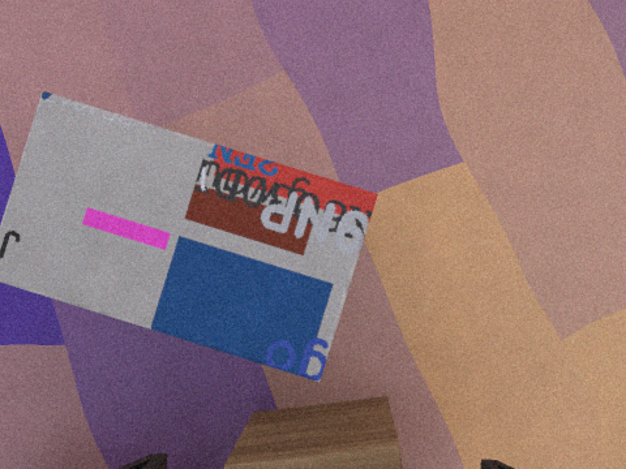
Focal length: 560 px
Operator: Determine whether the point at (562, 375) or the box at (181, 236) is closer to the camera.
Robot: box at (181, 236)
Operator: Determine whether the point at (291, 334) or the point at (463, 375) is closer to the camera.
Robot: point at (291, 334)
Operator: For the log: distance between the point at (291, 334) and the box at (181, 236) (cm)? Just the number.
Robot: 2.9
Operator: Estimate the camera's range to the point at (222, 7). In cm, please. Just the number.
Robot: 15.6
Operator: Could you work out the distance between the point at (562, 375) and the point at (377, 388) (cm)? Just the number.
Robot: 5.0
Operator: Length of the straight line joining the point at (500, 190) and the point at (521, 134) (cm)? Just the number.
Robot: 1.6
